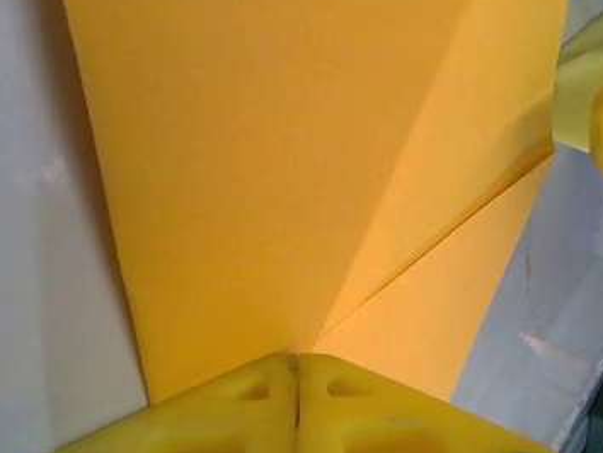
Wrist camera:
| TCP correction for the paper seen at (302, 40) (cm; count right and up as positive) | (+0.0, +5.0) |
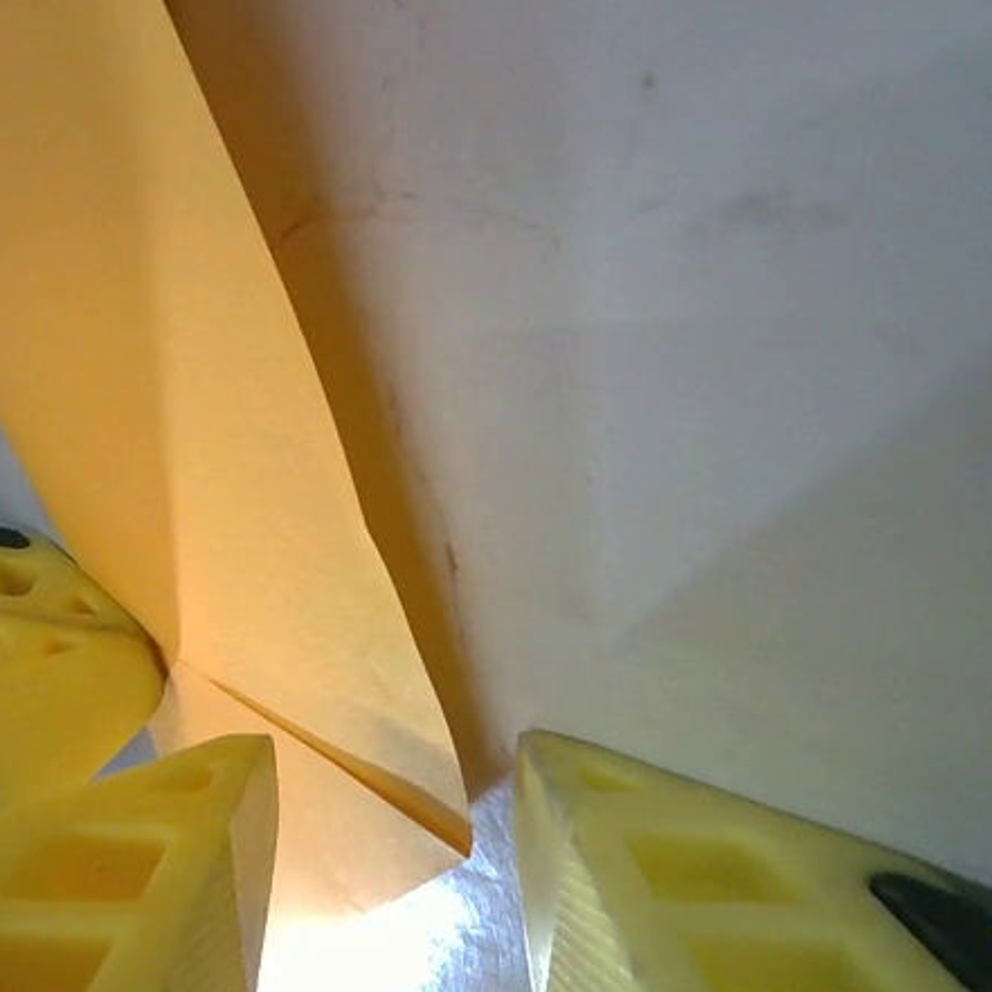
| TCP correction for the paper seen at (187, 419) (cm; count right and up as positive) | (-2.5, +2.9) |
